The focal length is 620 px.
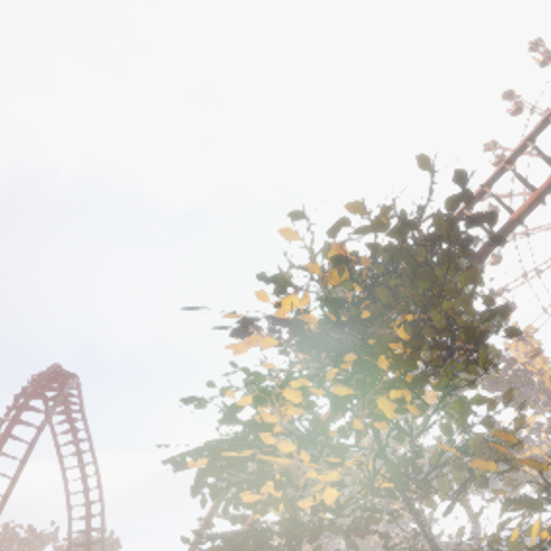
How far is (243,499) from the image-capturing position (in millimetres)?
6244

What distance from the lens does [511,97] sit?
64746 millimetres

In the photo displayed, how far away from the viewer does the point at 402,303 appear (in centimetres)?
598

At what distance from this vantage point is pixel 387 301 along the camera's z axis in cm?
576

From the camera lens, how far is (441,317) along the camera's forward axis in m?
5.59

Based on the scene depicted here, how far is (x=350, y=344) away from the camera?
223 inches

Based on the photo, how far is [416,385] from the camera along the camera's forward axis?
18.6ft

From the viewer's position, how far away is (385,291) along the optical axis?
18.8 feet
